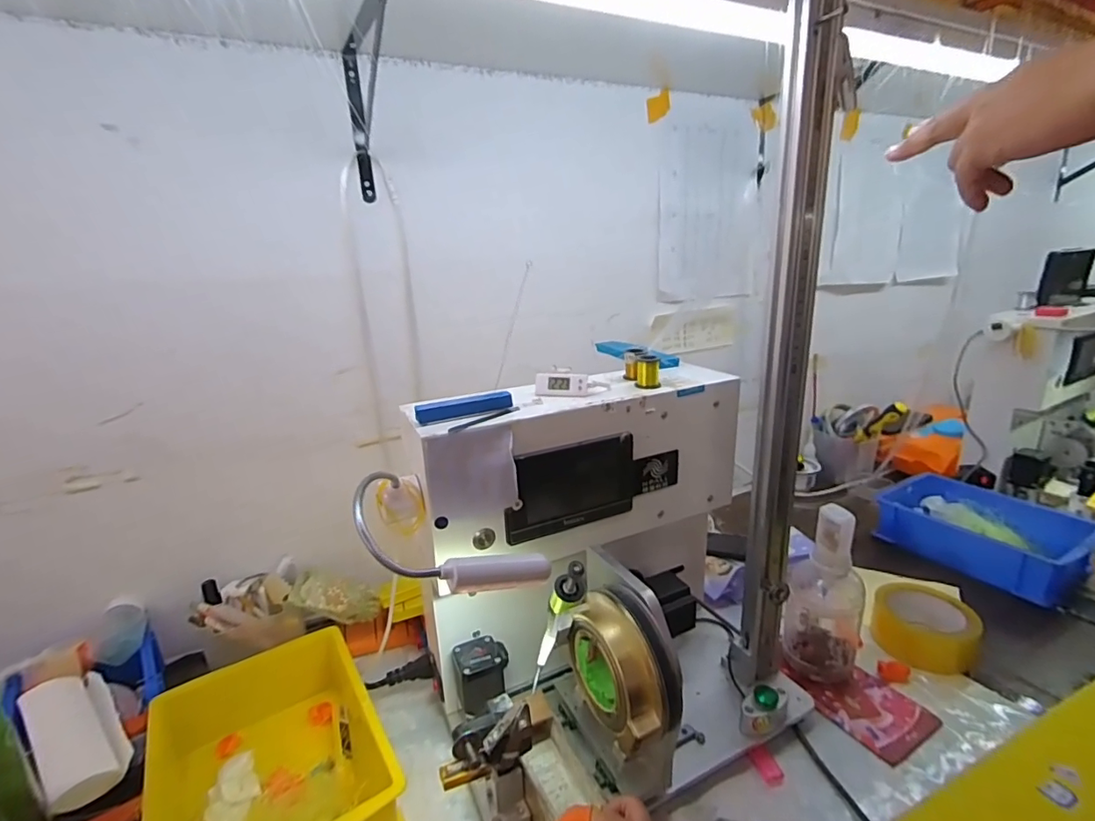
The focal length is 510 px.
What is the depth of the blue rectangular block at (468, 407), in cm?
45.9
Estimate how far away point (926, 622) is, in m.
0.61
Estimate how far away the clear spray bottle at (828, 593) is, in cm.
58.1
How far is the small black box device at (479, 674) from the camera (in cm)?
50.6
